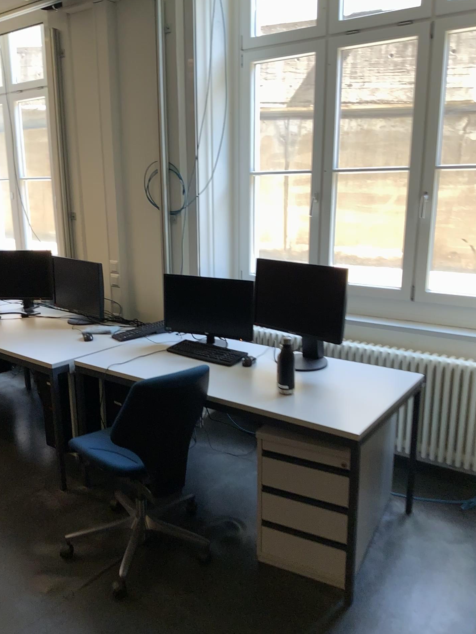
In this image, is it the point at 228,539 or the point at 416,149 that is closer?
the point at 228,539

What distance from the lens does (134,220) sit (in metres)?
3.65

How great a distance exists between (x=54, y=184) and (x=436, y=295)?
2.79 m

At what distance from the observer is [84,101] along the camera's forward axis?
3670 mm

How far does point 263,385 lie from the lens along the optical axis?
7.93 ft

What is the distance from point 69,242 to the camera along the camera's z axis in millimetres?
4008

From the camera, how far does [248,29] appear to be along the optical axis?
137 inches

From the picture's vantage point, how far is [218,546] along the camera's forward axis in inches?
96.5

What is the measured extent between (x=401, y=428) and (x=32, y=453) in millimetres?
2201

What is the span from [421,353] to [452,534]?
1.00 metres

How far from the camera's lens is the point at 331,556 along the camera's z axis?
2.20 m

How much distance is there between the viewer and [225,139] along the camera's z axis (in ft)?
12.0

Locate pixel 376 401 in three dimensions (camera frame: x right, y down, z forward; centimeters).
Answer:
(59, 36, 230)

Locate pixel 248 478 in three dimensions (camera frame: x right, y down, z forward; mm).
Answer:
(57, 904, 3003)

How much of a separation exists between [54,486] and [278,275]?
5.53 ft

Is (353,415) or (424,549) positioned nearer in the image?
(353,415)

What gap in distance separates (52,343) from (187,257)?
3.33ft

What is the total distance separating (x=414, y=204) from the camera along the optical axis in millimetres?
3076

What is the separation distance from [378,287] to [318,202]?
2.19 ft

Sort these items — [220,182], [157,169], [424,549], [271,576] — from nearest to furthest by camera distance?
[271,576], [424,549], [157,169], [220,182]

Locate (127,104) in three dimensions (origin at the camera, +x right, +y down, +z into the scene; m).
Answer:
(-0.72, -1.39, 3.47)

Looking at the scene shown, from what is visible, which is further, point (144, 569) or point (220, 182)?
point (220, 182)

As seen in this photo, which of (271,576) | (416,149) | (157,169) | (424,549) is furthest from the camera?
(157,169)
